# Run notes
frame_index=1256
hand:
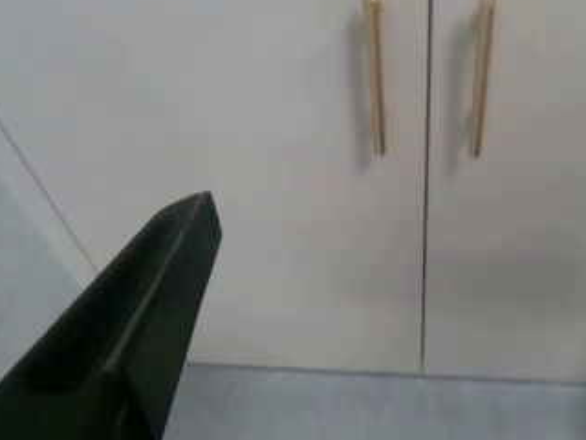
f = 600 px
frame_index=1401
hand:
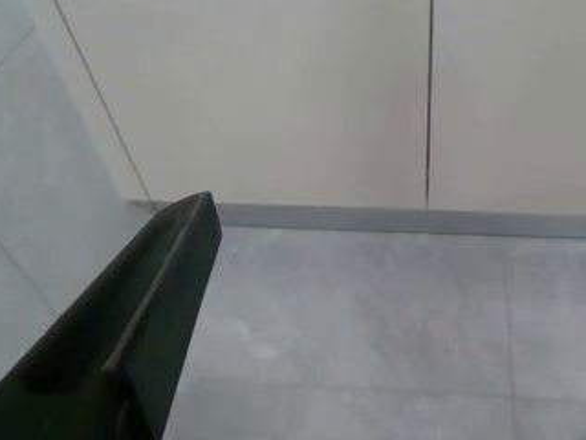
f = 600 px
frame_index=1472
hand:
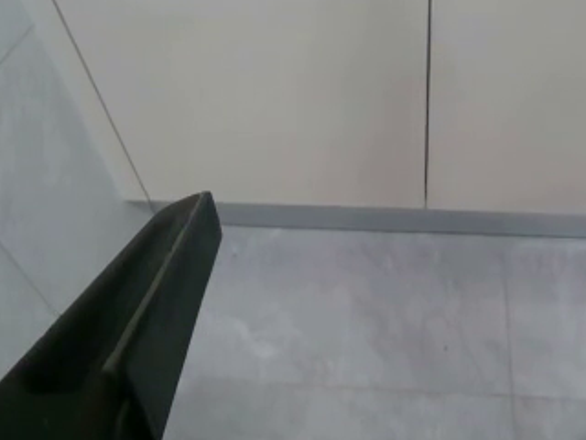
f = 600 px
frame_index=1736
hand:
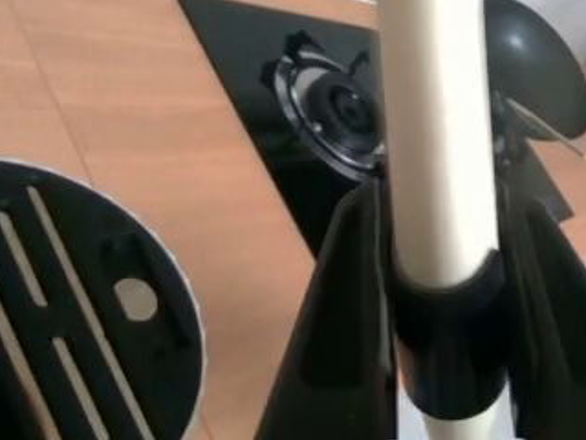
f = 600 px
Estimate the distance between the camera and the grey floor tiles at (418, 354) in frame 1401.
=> The camera is 83.8 cm from the grey floor tiles at (418, 354) in frame 1401.
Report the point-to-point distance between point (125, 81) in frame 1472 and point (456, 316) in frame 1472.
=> It comes to 55.8 cm.
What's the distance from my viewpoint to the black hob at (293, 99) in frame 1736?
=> The black hob at (293, 99) in frame 1736 sits about 75.1 cm away.
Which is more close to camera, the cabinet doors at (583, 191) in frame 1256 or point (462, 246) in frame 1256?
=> The cabinet doors at (583, 191) in frame 1256.
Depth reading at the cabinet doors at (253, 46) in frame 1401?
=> That's 70.5 cm.
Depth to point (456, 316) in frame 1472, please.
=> Somewhere near 86.8 cm.
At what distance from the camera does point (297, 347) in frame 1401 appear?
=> The depth is 87.7 cm.
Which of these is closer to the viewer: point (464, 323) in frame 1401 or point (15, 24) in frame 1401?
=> Should be point (15, 24) in frame 1401.
